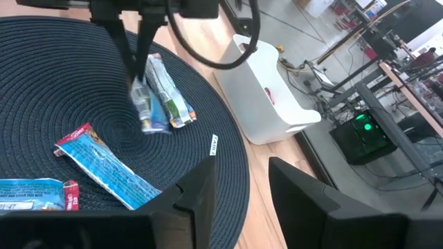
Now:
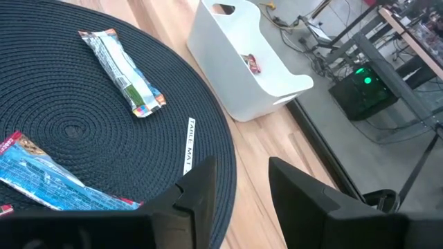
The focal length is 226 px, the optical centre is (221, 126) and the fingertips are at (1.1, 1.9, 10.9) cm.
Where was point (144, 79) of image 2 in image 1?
[181, 96]
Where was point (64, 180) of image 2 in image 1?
[119, 167]
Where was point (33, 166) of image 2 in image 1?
[98, 152]
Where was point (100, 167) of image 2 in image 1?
[141, 164]
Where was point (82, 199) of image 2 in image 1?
[130, 185]
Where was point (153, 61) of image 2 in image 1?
[187, 84]
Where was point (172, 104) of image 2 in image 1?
[199, 121]
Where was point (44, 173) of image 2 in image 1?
[105, 159]
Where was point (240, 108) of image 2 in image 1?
[256, 132]
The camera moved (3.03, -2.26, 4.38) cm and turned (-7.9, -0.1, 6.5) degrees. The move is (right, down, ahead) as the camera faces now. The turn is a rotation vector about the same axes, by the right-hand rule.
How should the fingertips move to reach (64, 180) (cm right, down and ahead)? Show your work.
Match in image 1: (119, 167)
Lens distortion: small
Corrected for the turn = (119, 167) rotated by (7.9, 0.1, -6.5) degrees = (125, 146)
Disparity in x = 125 - 64 = 61 px
Pixels from centre = 125 - 221 = -96 px
Depth = (focal length × move right - pixels from centre × move ahead) / disparity = (226 × 3.03 - (-96) × 4.38) / 61 = (684.78 - (-420.48)) / 61 = 1105.26 / 61 = 18.1 cm
Right of the camera ≈ -12.9 cm
Down from the camera ≈ 4.4 cm
Offset = (right, down, depth) - fingertips = (-12.9, 4.4, 18.1) - (1.1, 1.9, 10.9) = (-14.0, 2.5, 7.2) cm
Would closing now pinch that exact spot? no
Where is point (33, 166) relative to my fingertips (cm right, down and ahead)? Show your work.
Match in image 1: (98, 152)
Lens distortion: small
Corrected for the turn = (98, 152) rotated by (7.9, 0.1, -6.5) degrees = (102, 134)
Disparity in x = 102 - 33 = 69 px
Pixels from centre = 102 - 221 = -119 px
Depth = (focal length × move right - pixels from centre × move ahead) / disparity = (226 × 3.03 - (-119) × 4.38) / 69 = (684.78 - (-521.22)) / 69 = 1206 / 69 = 17.5 cm
Right of the camera ≈ -14.8 cm
Down from the camera ≈ 3.1 cm
Offset = (right, down, depth) - fingertips = (-14.8, 3.1, 17.5) - (1.1, 1.9, 10.9) = (-15.9, 1.2, 6.6) cm
Would closing now pinch that exact spot? no
